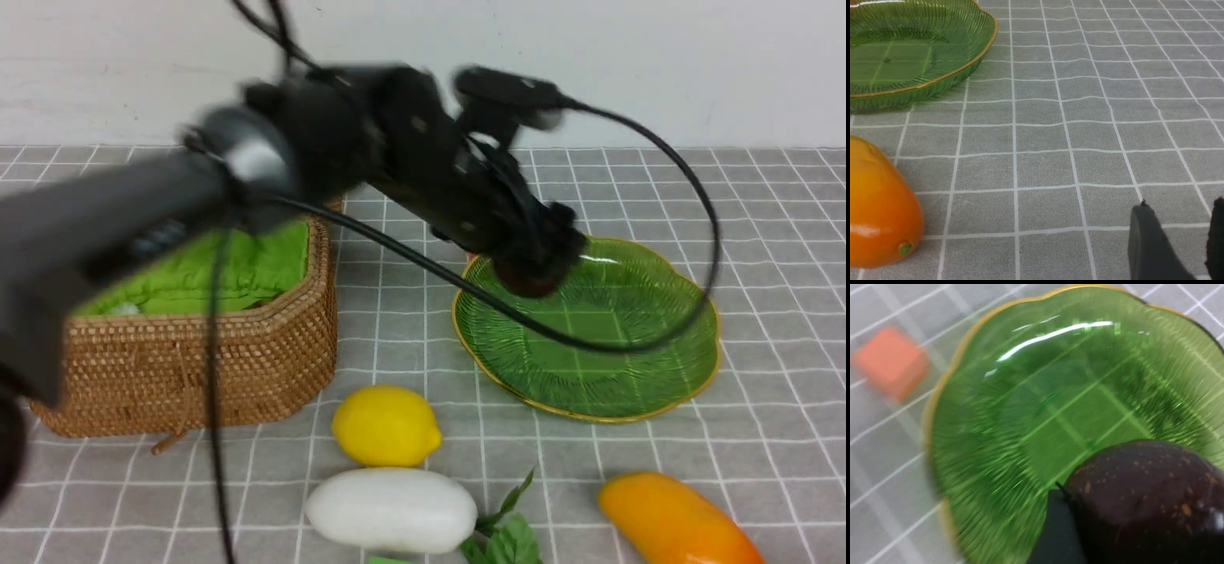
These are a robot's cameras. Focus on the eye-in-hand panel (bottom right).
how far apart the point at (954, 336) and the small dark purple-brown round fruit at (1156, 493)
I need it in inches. ~9 in
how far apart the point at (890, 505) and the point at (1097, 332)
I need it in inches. ~8 in
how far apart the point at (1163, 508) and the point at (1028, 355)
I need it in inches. ~8 in
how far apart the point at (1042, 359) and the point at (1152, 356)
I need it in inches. ~4 in
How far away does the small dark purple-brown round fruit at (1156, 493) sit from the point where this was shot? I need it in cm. ~9 cm
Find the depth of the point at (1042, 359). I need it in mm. ~292 mm
